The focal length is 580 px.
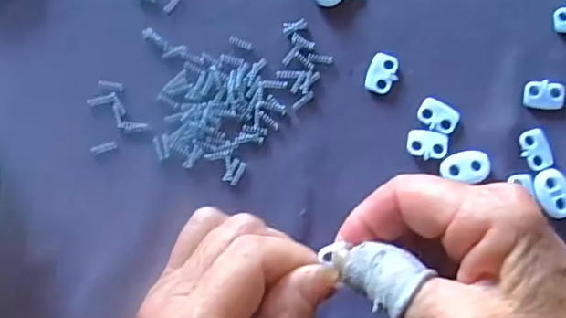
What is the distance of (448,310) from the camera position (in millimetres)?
192

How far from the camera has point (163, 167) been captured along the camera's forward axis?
11.20 inches

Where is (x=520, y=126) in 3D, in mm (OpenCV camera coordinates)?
(113, -15, 265)

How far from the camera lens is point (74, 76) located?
0.292m

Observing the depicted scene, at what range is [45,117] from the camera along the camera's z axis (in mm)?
292

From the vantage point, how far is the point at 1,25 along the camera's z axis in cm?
30.1

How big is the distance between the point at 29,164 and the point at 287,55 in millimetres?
132

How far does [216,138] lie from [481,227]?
135 millimetres

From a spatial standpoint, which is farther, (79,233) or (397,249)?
(79,233)

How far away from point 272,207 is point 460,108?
101 millimetres

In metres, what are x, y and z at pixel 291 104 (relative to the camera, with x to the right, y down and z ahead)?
(0.005, -0.026, 0.279)

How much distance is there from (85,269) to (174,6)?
5.18 inches

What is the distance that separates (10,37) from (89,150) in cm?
7.0

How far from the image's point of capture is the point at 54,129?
0.291m

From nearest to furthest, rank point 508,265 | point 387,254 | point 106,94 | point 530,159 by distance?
point 508,265 → point 387,254 → point 530,159 → point 106,94

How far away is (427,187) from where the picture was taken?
0.210 m

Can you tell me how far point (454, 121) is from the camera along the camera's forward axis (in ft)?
0.879

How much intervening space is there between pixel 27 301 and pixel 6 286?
0.038 ft

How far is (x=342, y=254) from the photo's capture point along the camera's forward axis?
225mm

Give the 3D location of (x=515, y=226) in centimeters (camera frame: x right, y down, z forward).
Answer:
(7.8, 2.2, 19.0)

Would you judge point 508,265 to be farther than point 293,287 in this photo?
No

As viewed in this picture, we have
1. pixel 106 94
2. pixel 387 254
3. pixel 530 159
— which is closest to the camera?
pixel 387 254

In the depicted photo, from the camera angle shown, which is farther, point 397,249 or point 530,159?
point 530,159
